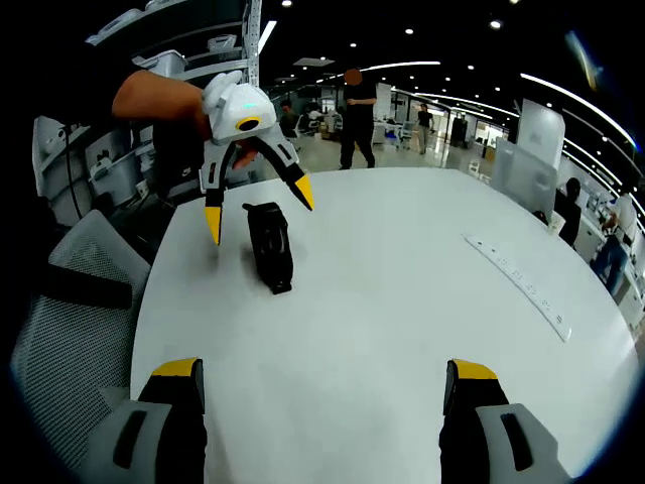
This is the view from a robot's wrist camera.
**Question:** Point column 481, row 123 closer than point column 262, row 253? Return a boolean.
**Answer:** false

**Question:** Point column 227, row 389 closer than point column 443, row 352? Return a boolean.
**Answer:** true

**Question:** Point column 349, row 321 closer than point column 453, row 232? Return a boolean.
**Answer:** true

